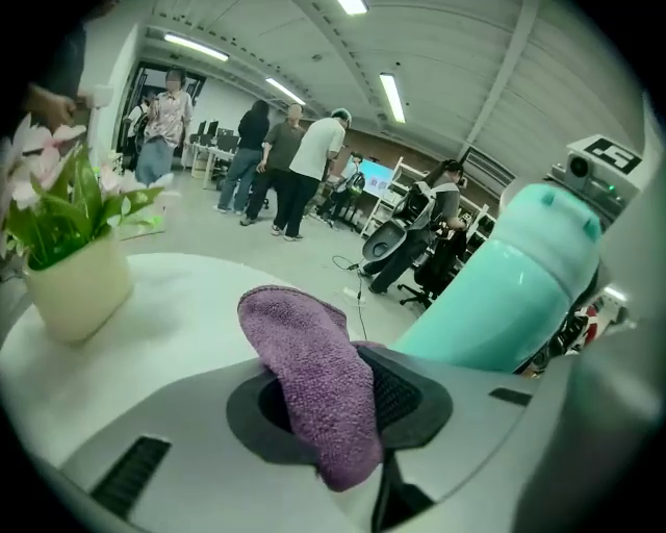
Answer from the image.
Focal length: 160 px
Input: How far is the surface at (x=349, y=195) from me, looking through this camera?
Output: Roughly 3.07 metres.
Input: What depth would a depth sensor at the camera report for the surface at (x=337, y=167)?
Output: Roughly 3.67 metres.
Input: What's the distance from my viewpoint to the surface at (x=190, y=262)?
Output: Roughly 0.18 metres.
